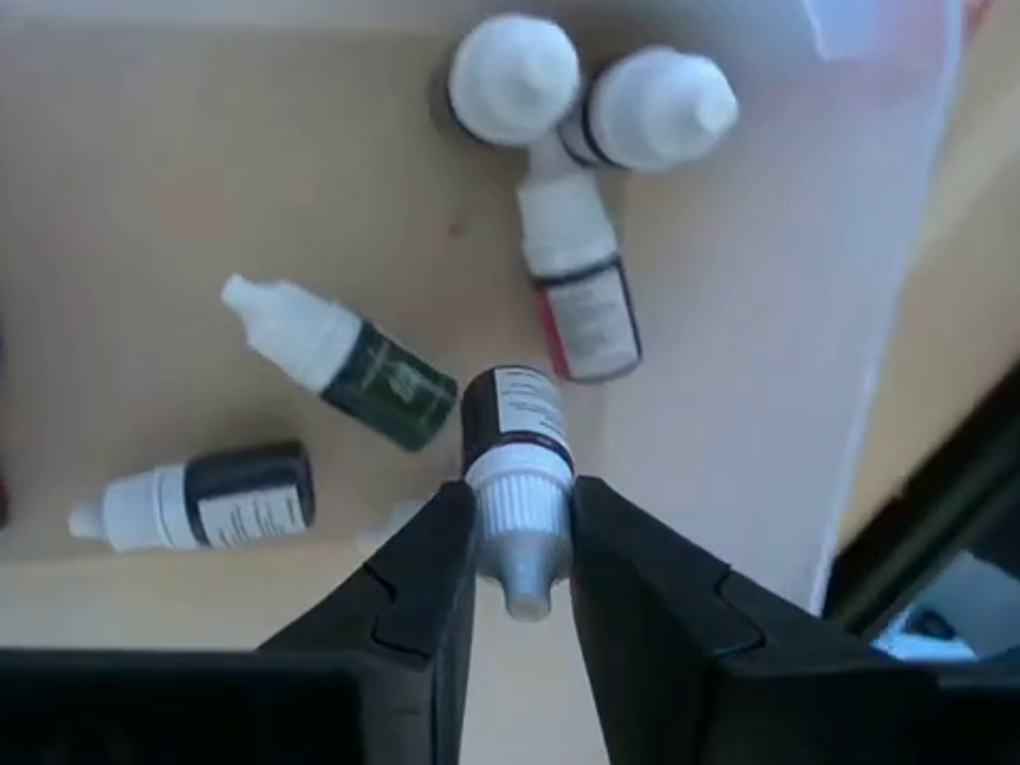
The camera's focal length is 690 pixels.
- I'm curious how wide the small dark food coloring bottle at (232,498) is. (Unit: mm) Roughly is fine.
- 17 millimeters
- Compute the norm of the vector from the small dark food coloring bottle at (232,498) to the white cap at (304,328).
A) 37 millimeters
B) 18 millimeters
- A) 37 millimeters
